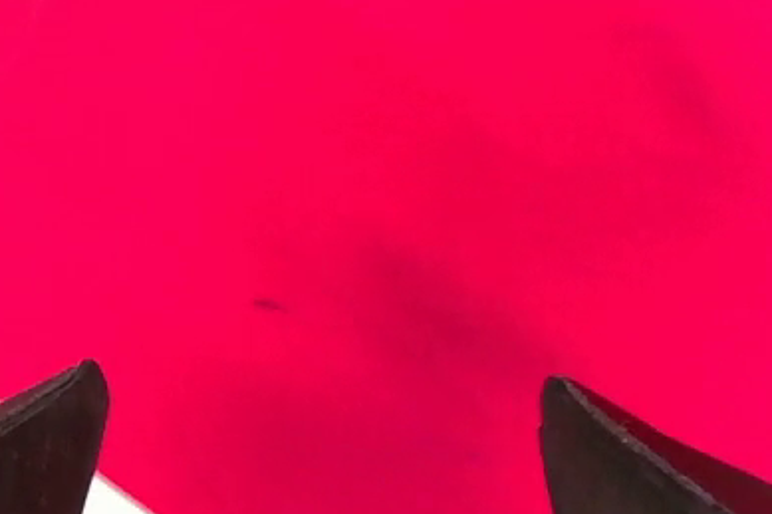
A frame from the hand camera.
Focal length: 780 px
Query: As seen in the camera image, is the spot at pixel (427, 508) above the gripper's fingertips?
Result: no
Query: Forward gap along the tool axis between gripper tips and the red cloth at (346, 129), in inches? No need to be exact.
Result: 6
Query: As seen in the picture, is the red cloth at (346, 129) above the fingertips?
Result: yes
